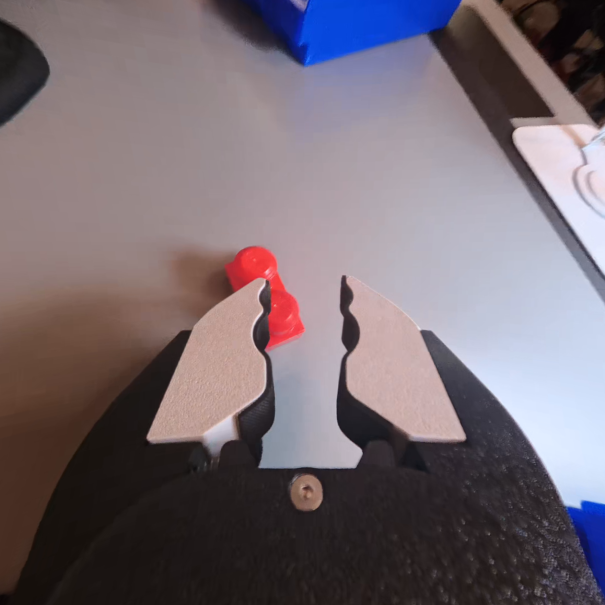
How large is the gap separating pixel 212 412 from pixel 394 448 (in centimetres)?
4.4

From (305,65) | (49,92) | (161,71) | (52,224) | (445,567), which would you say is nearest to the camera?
(445,567)

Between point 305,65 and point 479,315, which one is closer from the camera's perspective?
point 479,315

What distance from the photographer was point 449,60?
0.366 meters

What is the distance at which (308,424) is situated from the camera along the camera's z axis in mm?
178

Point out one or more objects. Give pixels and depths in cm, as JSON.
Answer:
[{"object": "red two-stud mega block", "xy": [283, 314], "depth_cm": 16.5}, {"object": "grey tabletop", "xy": [334, 165], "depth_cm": 26.1}]

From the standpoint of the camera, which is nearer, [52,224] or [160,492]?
[160,492]

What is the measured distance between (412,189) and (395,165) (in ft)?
0.107

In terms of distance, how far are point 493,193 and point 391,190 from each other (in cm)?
12.1

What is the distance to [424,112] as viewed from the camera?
1.036 feet

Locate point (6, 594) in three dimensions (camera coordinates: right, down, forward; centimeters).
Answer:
(-13.3, 13.2, 12.9)

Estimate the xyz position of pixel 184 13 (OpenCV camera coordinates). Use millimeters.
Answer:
(-128, -313, 297)

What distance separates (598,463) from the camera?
0.205 meters

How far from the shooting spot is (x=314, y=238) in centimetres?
22.9

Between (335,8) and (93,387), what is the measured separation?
37.3cm

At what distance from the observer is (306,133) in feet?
0.883

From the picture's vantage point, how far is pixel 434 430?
64 mm

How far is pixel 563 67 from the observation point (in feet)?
4.979
